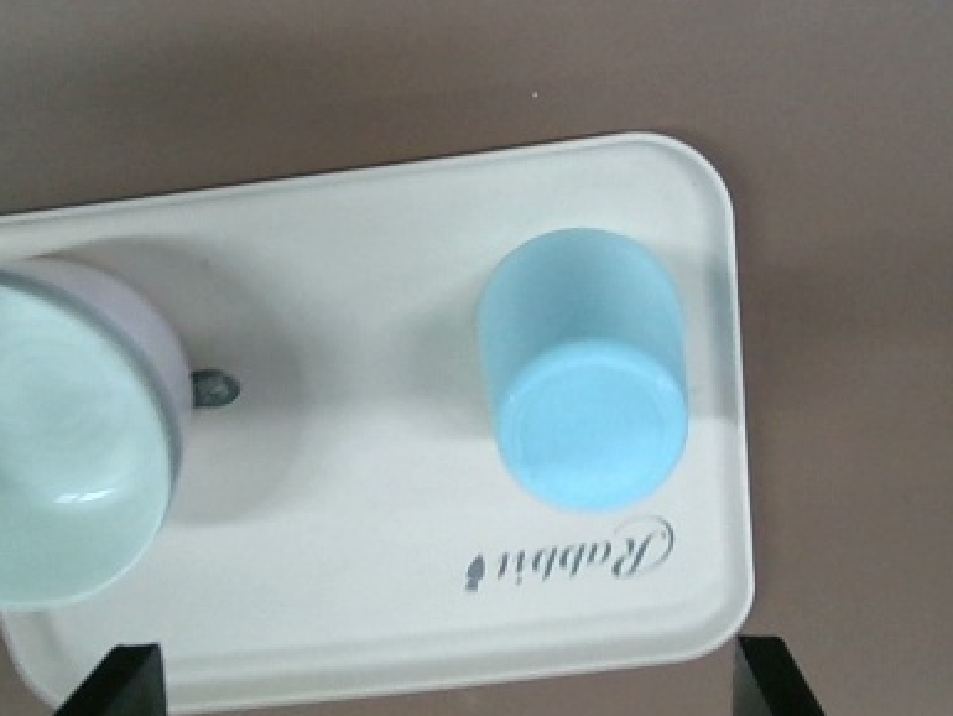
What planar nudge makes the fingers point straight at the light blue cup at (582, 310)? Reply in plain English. Needs 3.0 centimetres to the right and 4.6 centimetres up to point at the light blue cup at (582, 310).
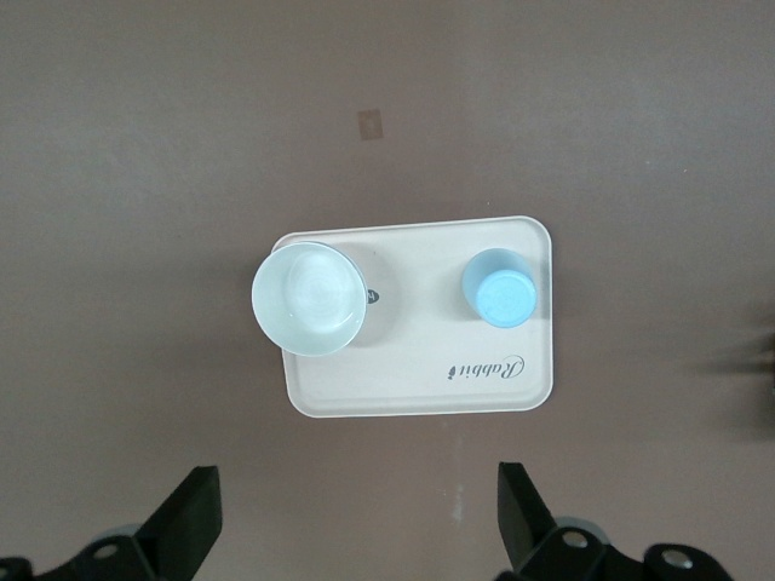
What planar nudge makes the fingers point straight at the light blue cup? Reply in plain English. Needs 10.8 centimetres to the right and 4.4 centimetres up to point at the light blue cup.
